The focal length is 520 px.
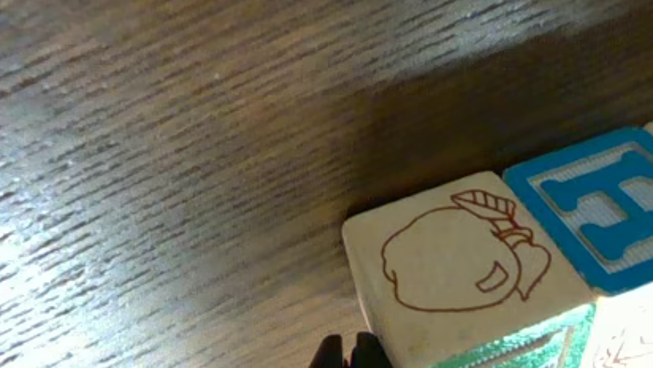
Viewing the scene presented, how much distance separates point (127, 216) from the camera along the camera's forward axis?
0.258 feet

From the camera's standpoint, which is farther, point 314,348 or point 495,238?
point 314,348

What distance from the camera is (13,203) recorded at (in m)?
0.072

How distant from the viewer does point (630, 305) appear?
75 millimetres

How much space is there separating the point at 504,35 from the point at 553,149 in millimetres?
31

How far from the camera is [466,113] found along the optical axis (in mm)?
82

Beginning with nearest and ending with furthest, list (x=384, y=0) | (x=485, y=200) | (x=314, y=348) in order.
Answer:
(x=384, y=0)
(x=485, y=200)
(x=314, y=348)

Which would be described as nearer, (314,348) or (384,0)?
(384,0)

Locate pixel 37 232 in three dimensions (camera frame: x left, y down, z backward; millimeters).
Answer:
(42, 7, -76)

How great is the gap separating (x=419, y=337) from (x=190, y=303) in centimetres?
4.4

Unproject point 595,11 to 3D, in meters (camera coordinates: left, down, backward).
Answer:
(-0.041, -0.026, -0.075)

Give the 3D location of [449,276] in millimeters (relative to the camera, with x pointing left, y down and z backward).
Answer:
(-19, 14, -79)

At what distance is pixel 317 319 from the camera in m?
0.110

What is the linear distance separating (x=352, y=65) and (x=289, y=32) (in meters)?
0.010

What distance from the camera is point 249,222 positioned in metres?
0.086

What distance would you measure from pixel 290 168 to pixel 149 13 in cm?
3.1

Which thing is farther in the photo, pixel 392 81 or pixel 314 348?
pixel 314 348

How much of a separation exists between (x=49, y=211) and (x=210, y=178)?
2.2 centimetres

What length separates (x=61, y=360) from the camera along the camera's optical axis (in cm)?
9.7

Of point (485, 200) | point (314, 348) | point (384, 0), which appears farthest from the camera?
point (314, 348)

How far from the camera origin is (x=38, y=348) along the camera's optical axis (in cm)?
9.3

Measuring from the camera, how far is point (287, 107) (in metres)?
0.073
